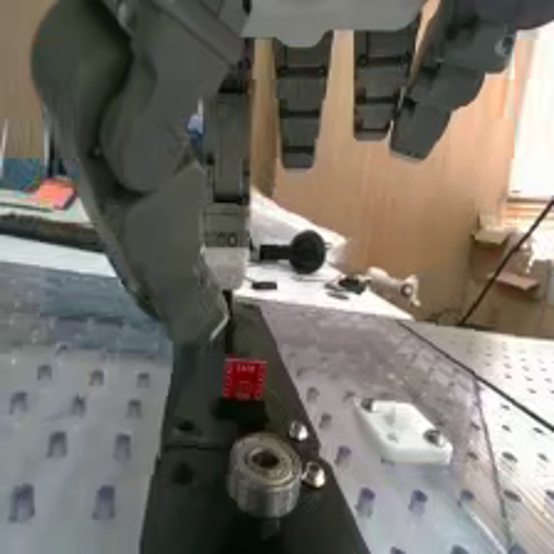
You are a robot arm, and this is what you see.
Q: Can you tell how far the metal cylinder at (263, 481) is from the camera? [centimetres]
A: About 9.9 cm.
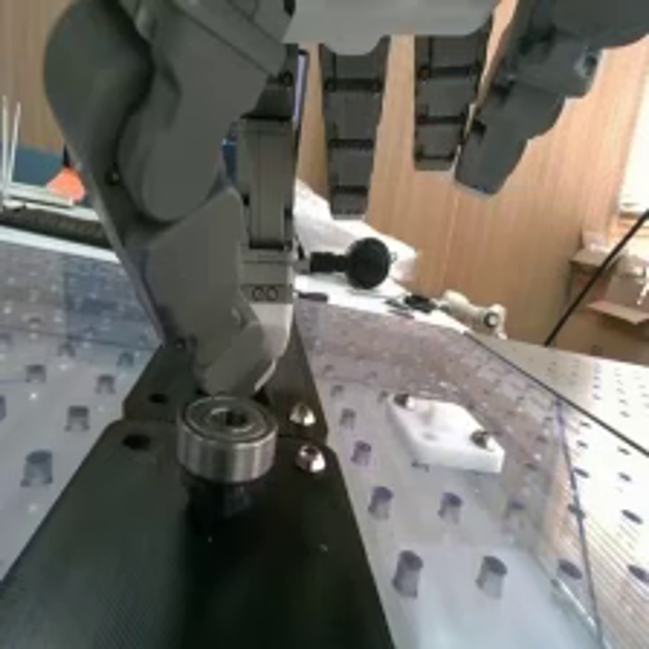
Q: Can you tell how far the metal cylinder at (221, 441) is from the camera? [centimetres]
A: About 8.7 cm.
